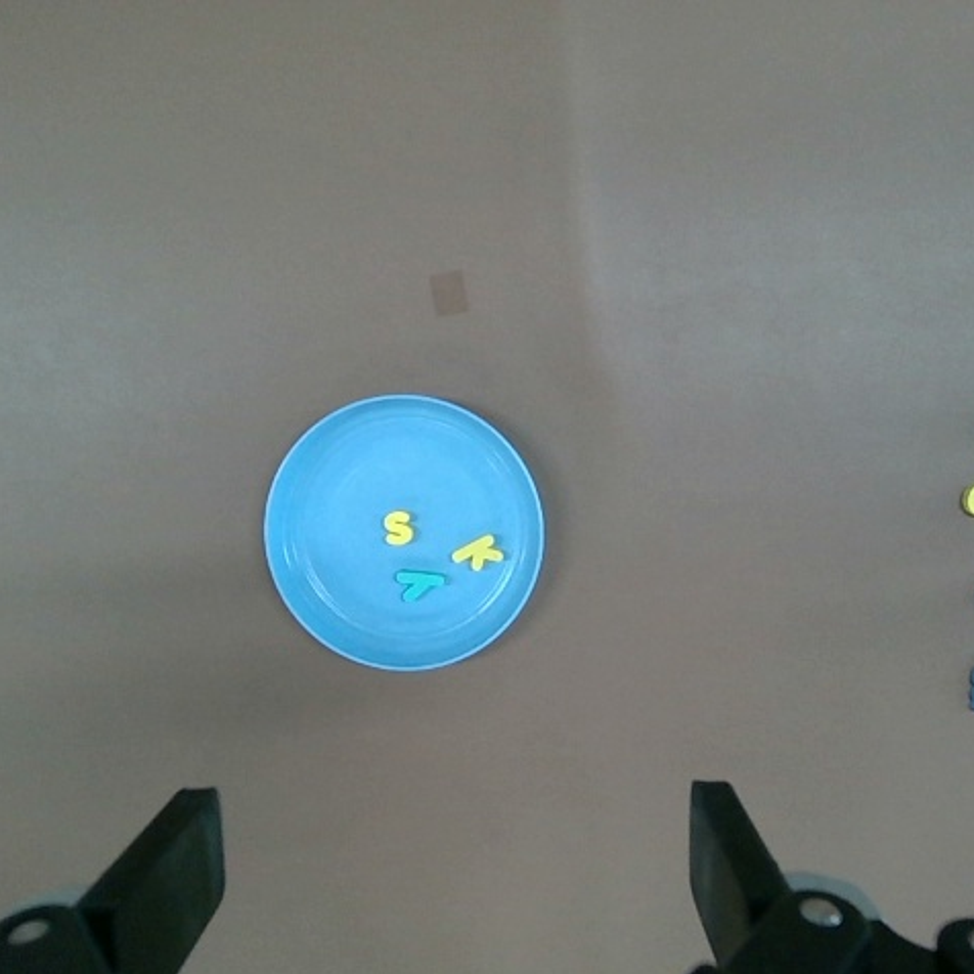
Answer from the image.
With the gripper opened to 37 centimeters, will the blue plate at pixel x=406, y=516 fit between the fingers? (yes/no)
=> yes
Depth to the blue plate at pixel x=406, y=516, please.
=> 57.7 centimeters
